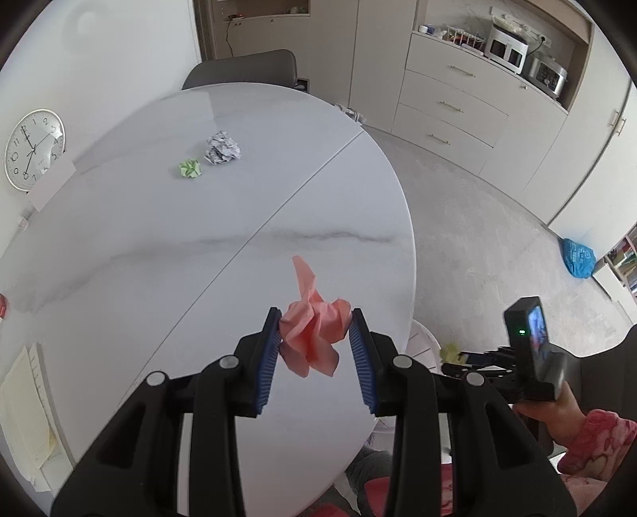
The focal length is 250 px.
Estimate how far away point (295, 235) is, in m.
0.32
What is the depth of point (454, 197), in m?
1.43
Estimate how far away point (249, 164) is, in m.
0.39
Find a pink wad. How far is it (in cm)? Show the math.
Pixel: (313, 323)
Edges: (285, 313), (349, 326)
Apparent size = √((349 - 285)² + (326 - 313)²) = 65 px
True size ≈ 3.0 cm
Distance from the camera = focal length × true size / apparent size = 250 × 3.0 / 65 = 11.5 cm
